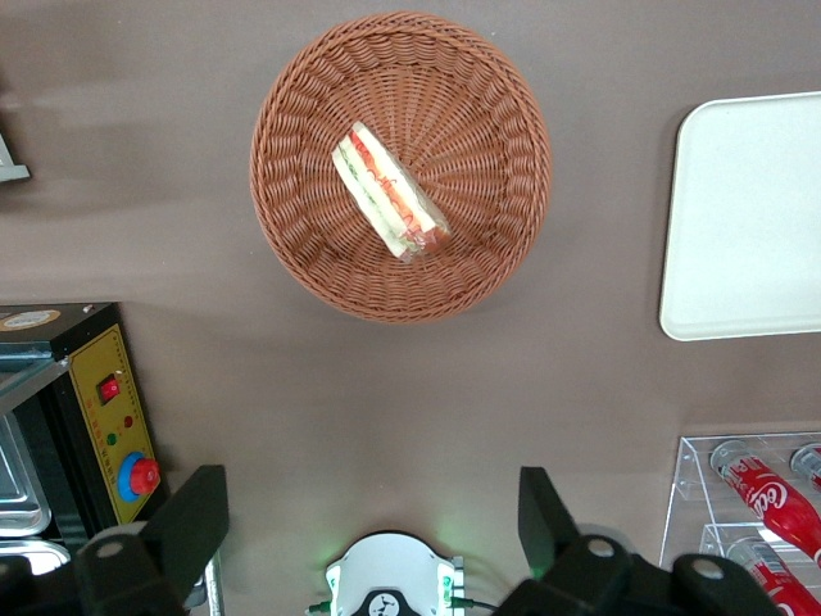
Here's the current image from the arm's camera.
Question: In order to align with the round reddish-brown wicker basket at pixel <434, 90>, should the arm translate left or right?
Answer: Right

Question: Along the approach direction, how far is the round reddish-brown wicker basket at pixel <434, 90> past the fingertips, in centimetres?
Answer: 36.6 centimetres

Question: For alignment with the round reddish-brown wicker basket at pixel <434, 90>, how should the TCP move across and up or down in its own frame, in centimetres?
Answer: Right 3.4 centimetres; up 21.6 centimetres

